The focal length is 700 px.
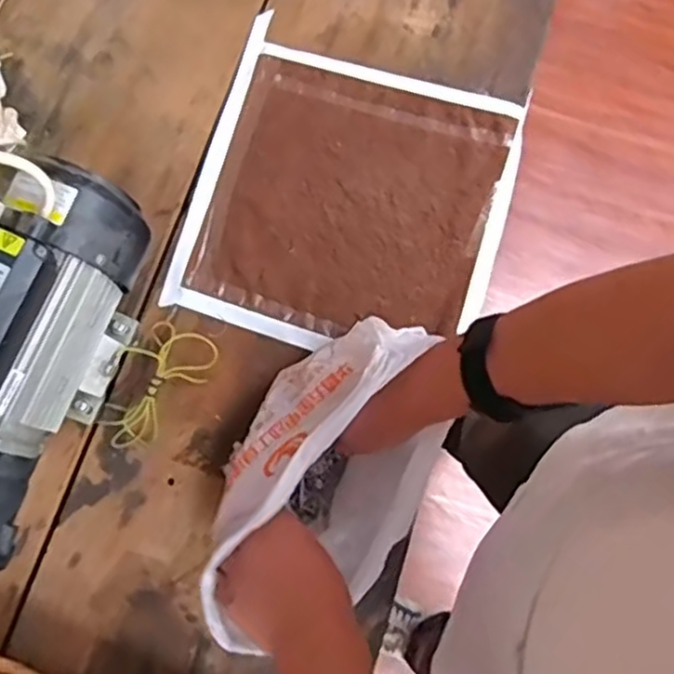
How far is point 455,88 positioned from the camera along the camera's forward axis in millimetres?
751

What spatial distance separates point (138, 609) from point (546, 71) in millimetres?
1446

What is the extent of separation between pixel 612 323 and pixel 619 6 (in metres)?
1.536

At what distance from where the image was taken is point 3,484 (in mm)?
504

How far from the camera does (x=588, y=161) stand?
158.3 cm

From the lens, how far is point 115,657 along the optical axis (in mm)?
630

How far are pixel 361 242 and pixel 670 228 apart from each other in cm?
110.9

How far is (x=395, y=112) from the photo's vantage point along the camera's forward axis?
0.737m

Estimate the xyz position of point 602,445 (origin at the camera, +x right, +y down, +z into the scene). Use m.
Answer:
(0.210, 0.083, 0.589)

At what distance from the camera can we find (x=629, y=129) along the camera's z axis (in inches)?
63.18

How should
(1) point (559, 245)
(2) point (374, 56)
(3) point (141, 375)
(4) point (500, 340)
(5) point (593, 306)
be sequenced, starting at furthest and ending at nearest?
(1) point (559, 245), (2) point (374, 56), (3) point (141, 375), (4) point (500, 340), (5) point (593, 306)

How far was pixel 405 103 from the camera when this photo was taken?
739 mm

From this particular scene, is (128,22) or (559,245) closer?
(128,22)

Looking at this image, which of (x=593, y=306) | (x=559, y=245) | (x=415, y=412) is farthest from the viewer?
(x=559, y=245)

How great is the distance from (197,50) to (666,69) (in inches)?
51.51

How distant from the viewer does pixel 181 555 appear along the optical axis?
2.122 feet

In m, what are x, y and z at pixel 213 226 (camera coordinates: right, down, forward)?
(-0.126, -0.114, 0.695)

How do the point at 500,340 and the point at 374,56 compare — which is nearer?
the point at 500,340

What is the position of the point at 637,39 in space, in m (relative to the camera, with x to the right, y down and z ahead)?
(0.702, -0.701, 1.629)

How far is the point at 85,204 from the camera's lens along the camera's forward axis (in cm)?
50.9

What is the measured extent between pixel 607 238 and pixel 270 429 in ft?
3.964

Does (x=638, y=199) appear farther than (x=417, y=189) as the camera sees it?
Yes

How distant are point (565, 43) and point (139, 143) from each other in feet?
4.140
